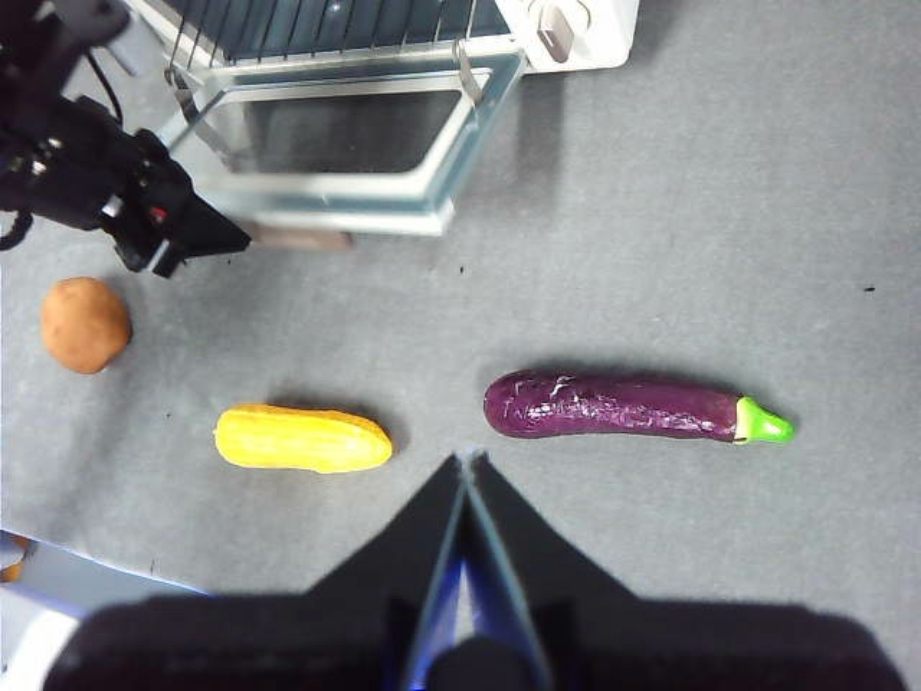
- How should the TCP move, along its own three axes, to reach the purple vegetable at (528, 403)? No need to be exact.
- 3 cm to the right; 10 cm down; 22 cm forward
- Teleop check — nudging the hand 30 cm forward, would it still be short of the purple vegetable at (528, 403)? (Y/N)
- N
